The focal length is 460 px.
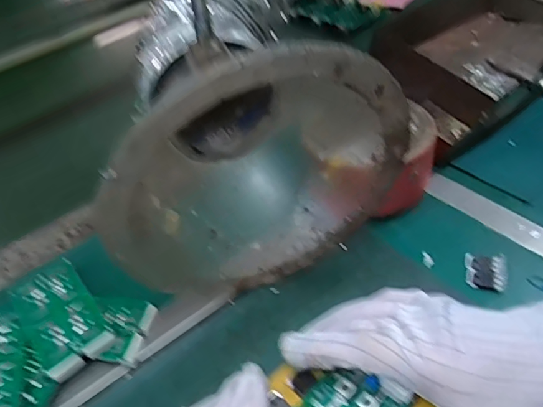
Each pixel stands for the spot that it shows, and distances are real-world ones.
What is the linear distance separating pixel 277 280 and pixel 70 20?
0.687 metres

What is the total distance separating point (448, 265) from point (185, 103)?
27.5cm

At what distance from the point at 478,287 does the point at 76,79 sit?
0.780 meters

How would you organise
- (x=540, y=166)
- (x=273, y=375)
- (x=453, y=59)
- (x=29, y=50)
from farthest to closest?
(x=29, y=50) → (x=453, y=59) → (x=540, y=166) → (x=273, y=375)

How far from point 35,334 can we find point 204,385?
13.8cm

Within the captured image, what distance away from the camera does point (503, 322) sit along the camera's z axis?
0.289m

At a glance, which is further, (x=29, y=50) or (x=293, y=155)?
(x=29, y=50)

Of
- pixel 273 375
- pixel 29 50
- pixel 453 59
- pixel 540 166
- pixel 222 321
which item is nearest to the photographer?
pixel 273 375

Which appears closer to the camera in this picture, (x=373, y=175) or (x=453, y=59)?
(x=373, y=175)

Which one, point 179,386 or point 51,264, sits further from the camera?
point 51,264

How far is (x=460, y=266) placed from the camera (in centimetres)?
39.4

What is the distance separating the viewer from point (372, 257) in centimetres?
40.5

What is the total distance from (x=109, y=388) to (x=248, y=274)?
5.41 inches

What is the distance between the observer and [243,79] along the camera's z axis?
0.773ft

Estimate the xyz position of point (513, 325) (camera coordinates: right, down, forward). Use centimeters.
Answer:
(14.8, 7.5, 28.6)

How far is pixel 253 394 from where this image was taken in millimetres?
278

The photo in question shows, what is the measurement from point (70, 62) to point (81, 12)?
3.67 inches

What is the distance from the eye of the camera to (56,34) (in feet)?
2.652

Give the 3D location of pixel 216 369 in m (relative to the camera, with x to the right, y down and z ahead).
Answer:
(-0.043, 0.128, 0.350)

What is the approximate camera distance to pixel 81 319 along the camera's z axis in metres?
0.356

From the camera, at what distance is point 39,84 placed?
81.8 cm

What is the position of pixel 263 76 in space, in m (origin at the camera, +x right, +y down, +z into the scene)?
(-0.005, -0.067, 0.240)

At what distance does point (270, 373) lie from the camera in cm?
34.5
